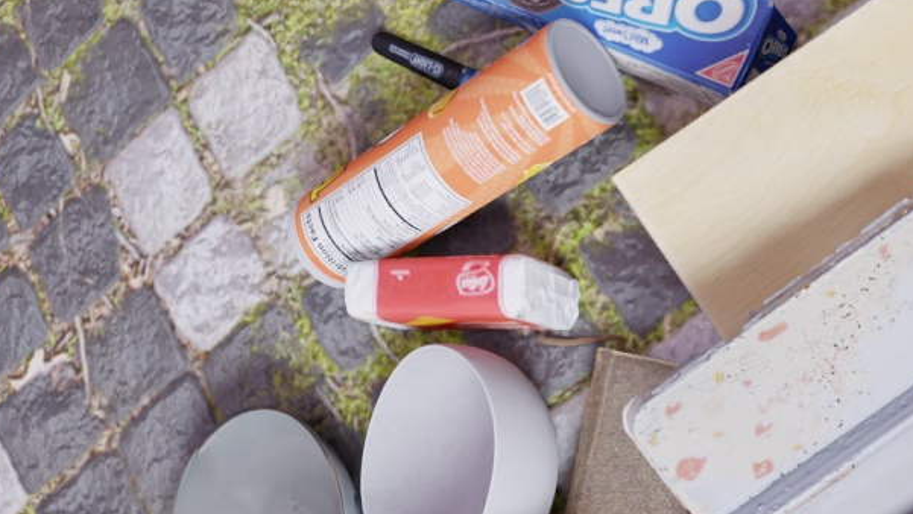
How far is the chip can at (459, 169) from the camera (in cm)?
78.5
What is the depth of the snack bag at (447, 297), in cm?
79.1
